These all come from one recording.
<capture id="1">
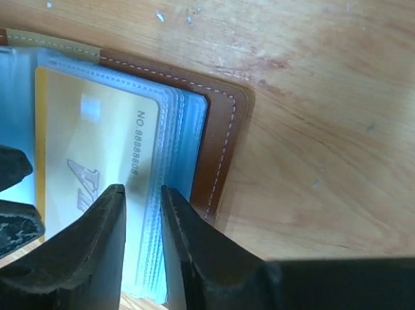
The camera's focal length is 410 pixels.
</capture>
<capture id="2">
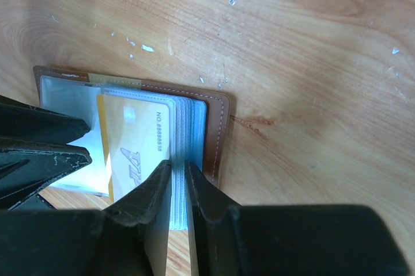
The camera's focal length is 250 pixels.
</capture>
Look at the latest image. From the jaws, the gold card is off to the left as seen in the photo.
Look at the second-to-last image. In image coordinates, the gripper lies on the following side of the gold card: right.
